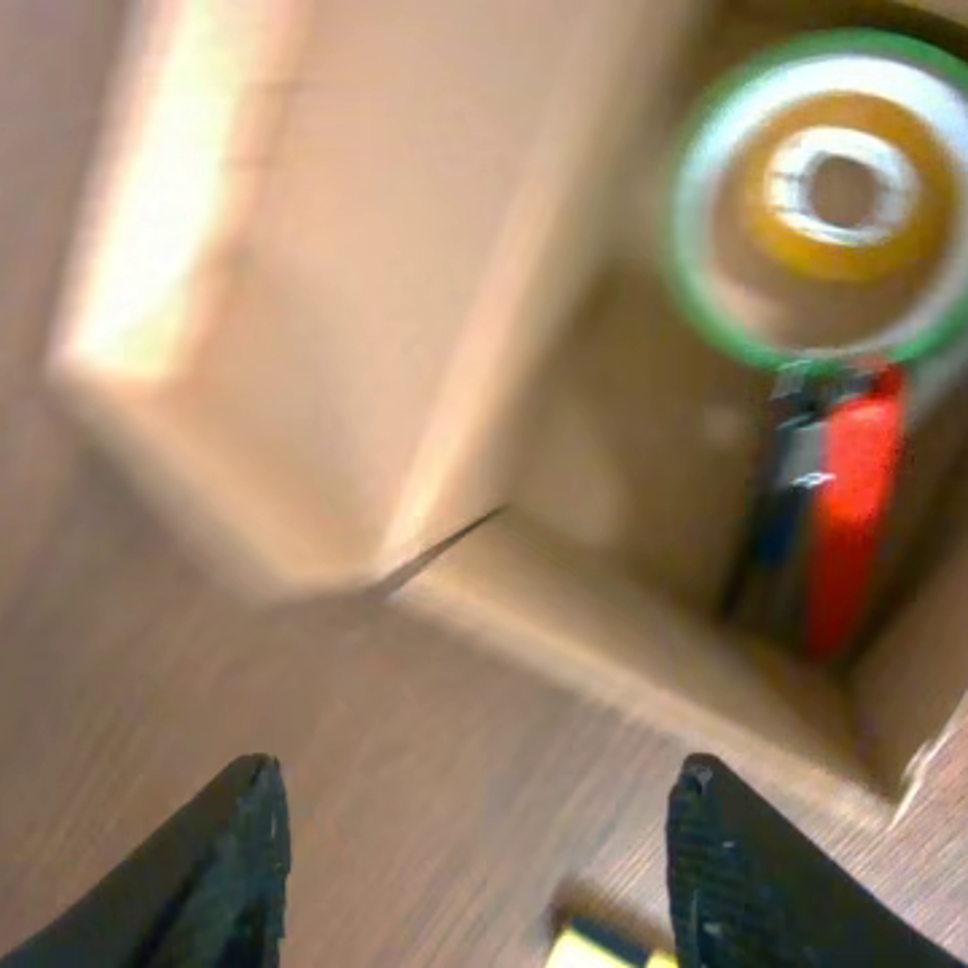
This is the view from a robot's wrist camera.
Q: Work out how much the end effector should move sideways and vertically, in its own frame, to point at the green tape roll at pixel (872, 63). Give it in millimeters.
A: Move 101mm to the right and 72mm up.
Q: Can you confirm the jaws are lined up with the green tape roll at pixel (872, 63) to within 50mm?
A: no
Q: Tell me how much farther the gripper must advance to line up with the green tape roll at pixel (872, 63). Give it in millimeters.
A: Looks like 183mm.
